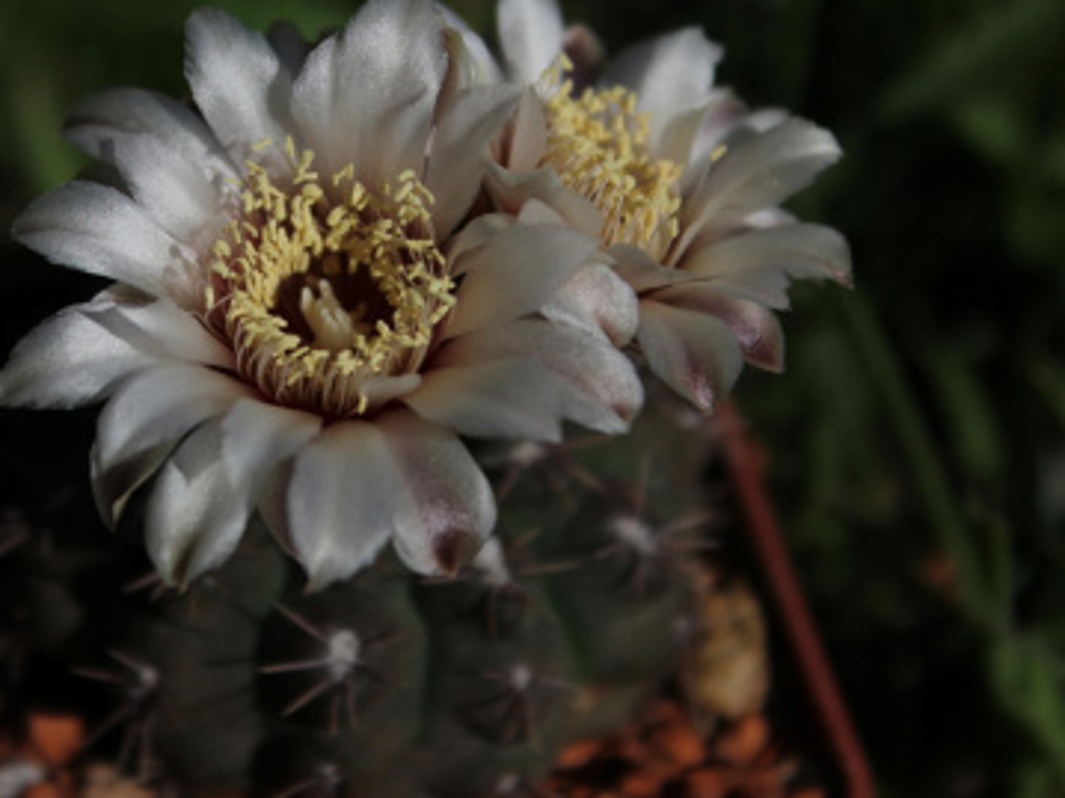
The camera sees the white petal at (x=99, y=351) at a depth of 19 centimetres.
The camera sees the white cactus flower at (x=315, y=304) at a depth of 21 centimetres.
The camera sees pixel (x=455, y=538) at a depth of 19 centimetres.
The camera sees pixel (x=998, y=665) at a depth of 27 centimetres.
The camera sees pixel (x=621, y=665) at a depth of 23 centimetres.
The camera sees pixel (x=1001, y=627) at a depth of 27 centimetres.
